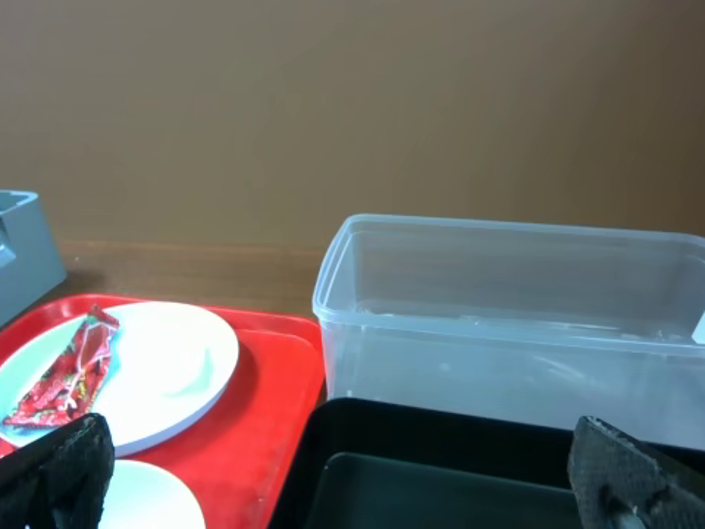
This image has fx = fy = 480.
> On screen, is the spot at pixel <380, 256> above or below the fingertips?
above
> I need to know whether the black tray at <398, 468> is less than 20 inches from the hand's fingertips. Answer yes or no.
yes
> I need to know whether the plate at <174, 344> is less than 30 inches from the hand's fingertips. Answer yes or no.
yes
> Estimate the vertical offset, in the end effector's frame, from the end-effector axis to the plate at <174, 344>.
6.7 inches down
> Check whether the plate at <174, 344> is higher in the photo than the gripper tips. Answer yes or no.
yes
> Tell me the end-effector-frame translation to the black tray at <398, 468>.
1.5 inches right; 7.1 inches down; 6.2 inches forward
